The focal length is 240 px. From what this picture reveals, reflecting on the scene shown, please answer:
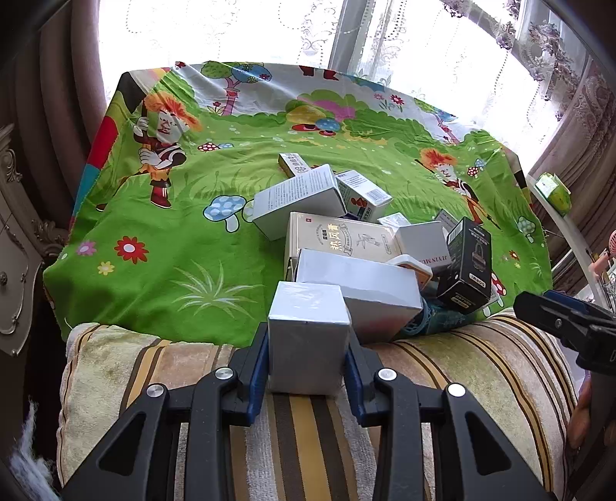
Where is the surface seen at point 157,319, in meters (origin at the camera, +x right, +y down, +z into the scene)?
(-0.113, 0.041, 0.156)

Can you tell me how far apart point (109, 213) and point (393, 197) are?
1.230 feet

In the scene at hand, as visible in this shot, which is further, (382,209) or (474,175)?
(474,175)

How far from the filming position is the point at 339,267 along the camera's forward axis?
0.151 m

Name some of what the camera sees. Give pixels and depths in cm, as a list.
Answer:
- striped towel (300,431): 8.7 cm
- silver cube box (306,339): 9.3 cm
- green cartoon cloth (173,239): 20.7 cm

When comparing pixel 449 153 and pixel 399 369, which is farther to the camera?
pixel 449 153

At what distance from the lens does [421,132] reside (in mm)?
503

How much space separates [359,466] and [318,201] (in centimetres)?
19.2

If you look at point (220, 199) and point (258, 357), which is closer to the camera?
point (258, 357)

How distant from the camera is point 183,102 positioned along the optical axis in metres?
0.321

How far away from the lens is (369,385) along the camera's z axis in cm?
7.2

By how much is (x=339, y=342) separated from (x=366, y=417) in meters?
0.035

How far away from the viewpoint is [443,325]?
0.608 feet

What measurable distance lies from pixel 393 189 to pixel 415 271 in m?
0.235

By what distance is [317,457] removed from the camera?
0.076 meters

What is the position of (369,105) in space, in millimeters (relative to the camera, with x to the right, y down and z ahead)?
(169, -413, 491)

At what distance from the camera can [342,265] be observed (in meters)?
0.152

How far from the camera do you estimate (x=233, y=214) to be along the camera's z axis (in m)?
0.250
